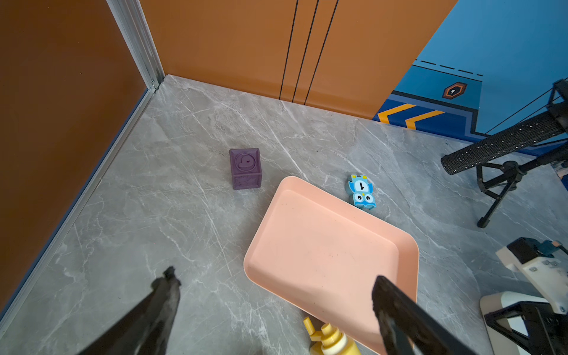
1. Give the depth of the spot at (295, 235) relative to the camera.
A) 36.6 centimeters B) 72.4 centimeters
A) 36.6 centimeters
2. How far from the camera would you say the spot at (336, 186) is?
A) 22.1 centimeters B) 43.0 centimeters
B) 43.0 centimeters
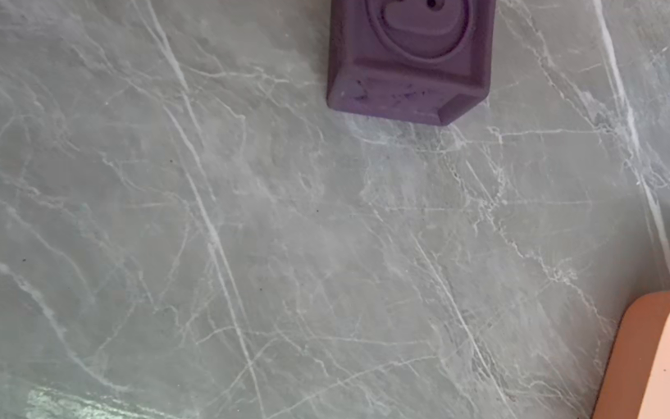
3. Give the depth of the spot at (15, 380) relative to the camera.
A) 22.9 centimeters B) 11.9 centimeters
A) 22.9 centimeters
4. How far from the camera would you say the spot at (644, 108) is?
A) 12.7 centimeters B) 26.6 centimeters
B) 26.6 centimeters
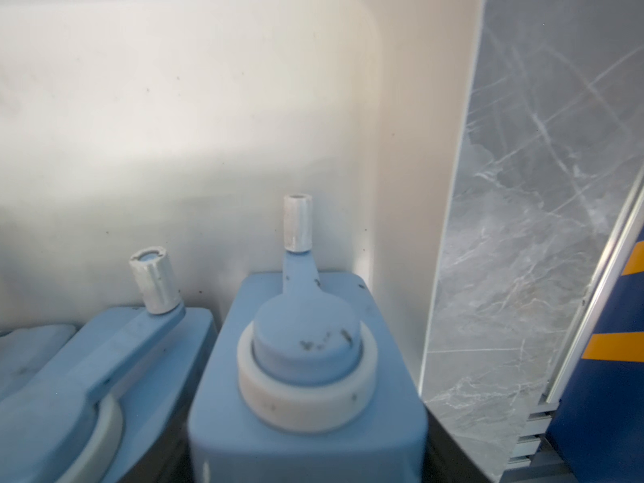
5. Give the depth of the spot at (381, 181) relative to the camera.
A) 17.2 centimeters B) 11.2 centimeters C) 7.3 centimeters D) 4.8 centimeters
B) 11.2 centimeters
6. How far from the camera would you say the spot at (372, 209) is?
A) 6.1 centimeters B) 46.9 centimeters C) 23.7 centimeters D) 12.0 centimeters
D) 12.0 centimeters
